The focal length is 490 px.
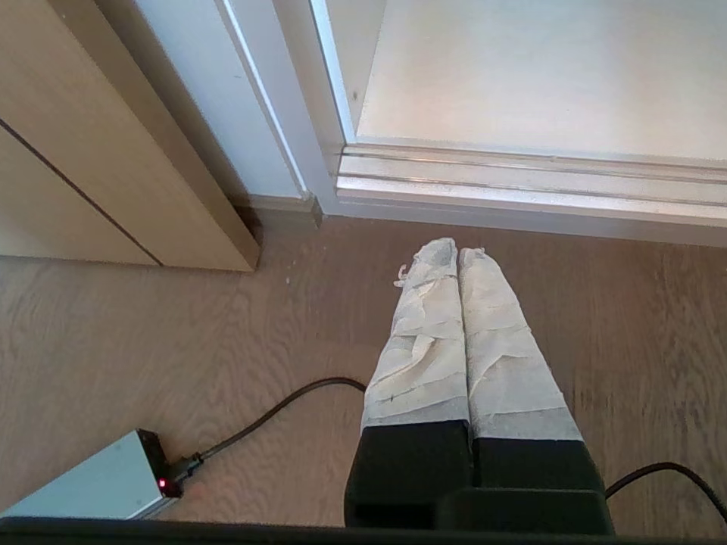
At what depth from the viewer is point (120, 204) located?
65.7 centimetres

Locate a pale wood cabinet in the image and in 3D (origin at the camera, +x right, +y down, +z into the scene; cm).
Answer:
(35, 152), at (-36.0, -13.2, 57.4)

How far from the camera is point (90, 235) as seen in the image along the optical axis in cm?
75.6

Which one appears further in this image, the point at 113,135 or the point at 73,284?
the point at 73,284

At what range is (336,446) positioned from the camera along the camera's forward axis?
690 mm

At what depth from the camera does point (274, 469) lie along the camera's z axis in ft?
2.261

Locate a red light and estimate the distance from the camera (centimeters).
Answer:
[163, 484], 66.8 centimeters

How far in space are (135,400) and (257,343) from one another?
19.4 cm

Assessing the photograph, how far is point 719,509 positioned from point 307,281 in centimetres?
65.3

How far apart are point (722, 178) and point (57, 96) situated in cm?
86.1

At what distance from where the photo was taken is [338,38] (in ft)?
2.287

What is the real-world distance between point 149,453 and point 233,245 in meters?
0.304

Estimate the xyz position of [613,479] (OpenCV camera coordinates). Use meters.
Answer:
(0.331, 0.275, 0.622)

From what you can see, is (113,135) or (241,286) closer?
(113,135)

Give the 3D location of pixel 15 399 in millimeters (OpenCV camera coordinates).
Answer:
(-526, 193, 789)

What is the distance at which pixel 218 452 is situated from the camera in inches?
27.98

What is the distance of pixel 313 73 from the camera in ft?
2.126

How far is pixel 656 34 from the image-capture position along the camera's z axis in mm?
841

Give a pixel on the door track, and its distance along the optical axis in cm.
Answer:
(572, 173), 74.9 cm

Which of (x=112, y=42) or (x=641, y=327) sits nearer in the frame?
(x=112, y=42)
